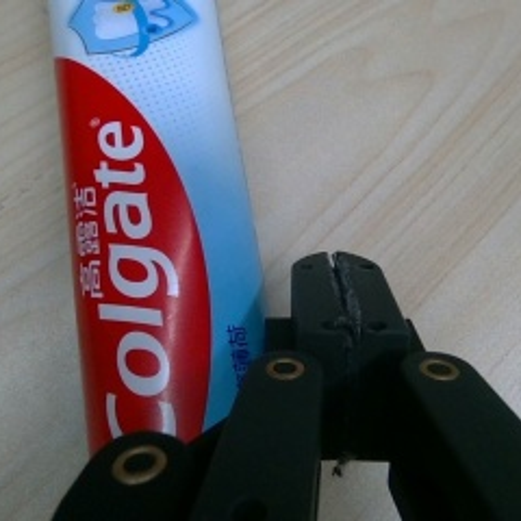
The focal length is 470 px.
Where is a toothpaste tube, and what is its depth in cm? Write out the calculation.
Location: (168, 270)
Edge pixels: (71, 225), (248, 210)
Apparent span = sqrt((248 - 71)^2 + (225 - 210)^2) = 178 px
Real span: about 4.1 cm
Distance from the camera = focal length * real span / apparent span = 470 * 4.1 / 178 = 10.8 cm
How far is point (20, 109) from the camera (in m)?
0.136
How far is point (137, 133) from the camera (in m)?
0.110
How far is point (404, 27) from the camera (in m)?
0.161
